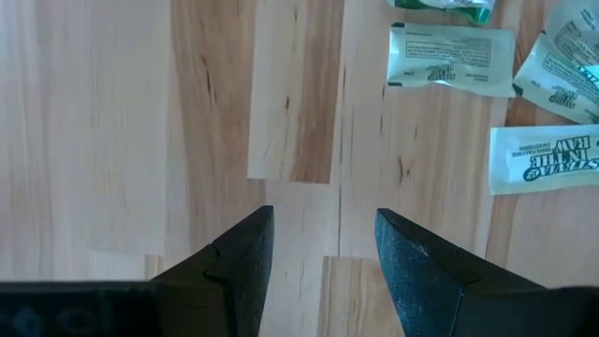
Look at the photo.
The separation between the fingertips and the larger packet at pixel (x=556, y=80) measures 14.1 cm.
